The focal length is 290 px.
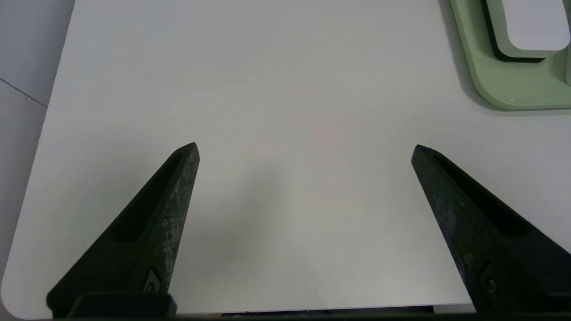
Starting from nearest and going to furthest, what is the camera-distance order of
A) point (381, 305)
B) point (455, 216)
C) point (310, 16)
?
point (455, 216) → point (381, 305) → point (310, 16)

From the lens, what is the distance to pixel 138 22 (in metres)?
0.313

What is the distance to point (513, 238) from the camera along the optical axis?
0.242 ft

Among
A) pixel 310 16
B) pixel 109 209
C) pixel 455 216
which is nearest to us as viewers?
pixel 455 216

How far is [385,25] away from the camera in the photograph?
30.9 centimetres

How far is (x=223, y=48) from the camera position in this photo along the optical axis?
301 millimetres

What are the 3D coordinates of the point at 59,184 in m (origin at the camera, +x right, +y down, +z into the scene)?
(-0.201, 0.020, 0.254)

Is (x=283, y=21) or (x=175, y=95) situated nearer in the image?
(x=175, y=95)

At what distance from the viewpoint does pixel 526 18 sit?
10.75 inches

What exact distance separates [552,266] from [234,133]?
0.237 m

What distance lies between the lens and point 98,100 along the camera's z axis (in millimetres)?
282

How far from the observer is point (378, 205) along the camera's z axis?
24.8 cm

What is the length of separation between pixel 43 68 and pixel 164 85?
0.129m

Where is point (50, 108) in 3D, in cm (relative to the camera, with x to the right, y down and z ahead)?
(-23.0, -5.3, 27.9)

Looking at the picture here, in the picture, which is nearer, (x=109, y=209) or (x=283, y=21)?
(x=109, y=209)

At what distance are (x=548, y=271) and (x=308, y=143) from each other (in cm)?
20.9

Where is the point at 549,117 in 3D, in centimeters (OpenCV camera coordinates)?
(25.4, -4.3, 27.3)

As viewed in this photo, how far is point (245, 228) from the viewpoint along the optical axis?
0.243 m

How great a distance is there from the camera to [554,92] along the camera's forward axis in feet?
0.917

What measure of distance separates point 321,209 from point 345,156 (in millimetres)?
54

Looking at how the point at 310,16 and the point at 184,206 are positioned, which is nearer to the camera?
the point at 184,206

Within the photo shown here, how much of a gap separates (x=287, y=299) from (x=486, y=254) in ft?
0.582
